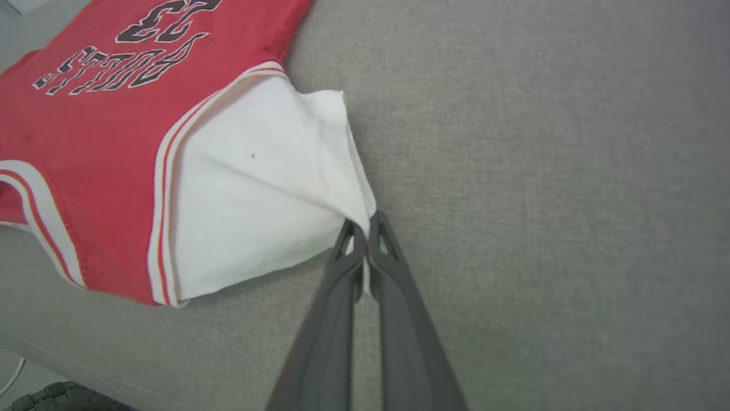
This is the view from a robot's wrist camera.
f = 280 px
Q: What's the as-the-crow-flies distance from pixel (518, 357) to pixel (608, 363) in mm?
A: 39
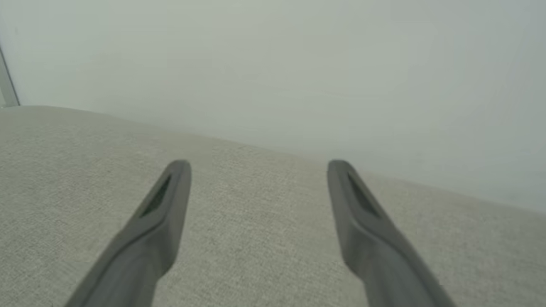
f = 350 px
Q: What's the as-the-crow-flies distance from pixel (160, 235) to pixel (7, 297) in mm?
A: 175
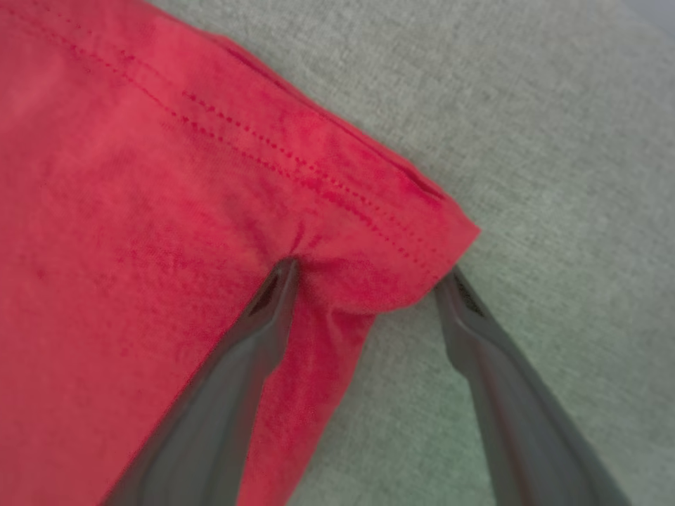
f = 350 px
Q: What's the as-the-crow-flies distance from pixel (557, 447) to pixel (370, 336) in mm?
A: 62
